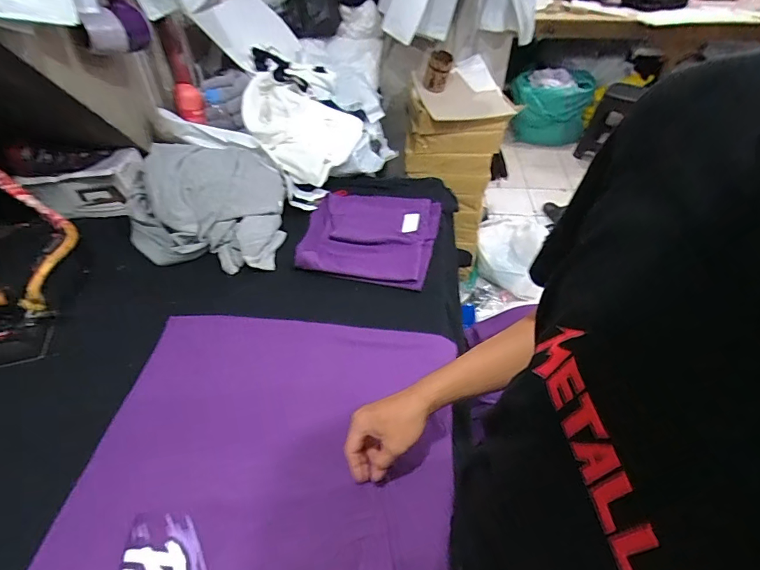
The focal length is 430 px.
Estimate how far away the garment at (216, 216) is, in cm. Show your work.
Edge pixels: (128, 206), (284, 206)
True size ~ 33.8 cm
Size in the image = 284 - 128 = 156 px
Distance from the camera = focal length * true size / size in the image = 430 * 33.8 / 156 = 93.2 cm
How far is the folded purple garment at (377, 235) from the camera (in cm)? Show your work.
Edge pixels: (309, 222), (433, 248)
True size ~ 28.4 cm
Size in the image = sqrt((433 - 309)**2 + (248 - 222)**2) = 127 px
Distance from the camera = focal length * true size / size in the image = 430 * 28.4 / 127 = 96.2 cm
